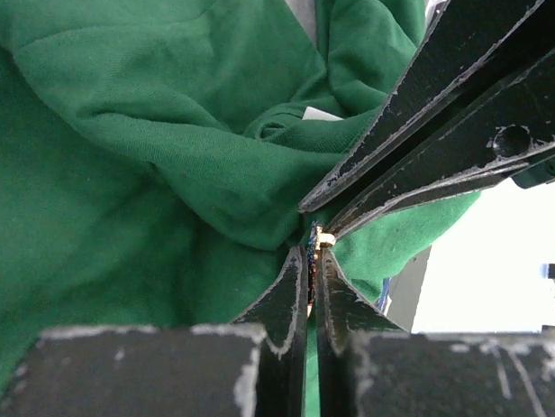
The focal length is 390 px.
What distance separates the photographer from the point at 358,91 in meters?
0.254

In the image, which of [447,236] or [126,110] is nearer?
[126,110]

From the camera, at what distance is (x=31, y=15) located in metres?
0.134

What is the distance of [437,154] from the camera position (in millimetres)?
105

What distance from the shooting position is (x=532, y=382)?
29 mm

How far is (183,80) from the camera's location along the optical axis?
181 millimetres

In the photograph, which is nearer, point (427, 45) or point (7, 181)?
point (427, 45)

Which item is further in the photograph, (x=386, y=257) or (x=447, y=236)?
(x=447, y=236)

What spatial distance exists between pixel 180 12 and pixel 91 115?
3.36 inches

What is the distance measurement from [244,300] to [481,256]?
0.370m

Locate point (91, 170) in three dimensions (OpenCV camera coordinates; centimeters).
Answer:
(-7.7, -1.6, 17.1)

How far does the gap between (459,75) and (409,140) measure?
24 millimetres

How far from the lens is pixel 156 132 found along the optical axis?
0.456ft

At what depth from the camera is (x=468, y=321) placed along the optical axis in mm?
407

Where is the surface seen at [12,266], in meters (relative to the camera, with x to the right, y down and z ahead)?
(-0.096, 0.021, 0.152)

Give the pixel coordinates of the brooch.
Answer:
(323,239)

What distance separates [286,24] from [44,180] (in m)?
0.164

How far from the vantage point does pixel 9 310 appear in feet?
0.487
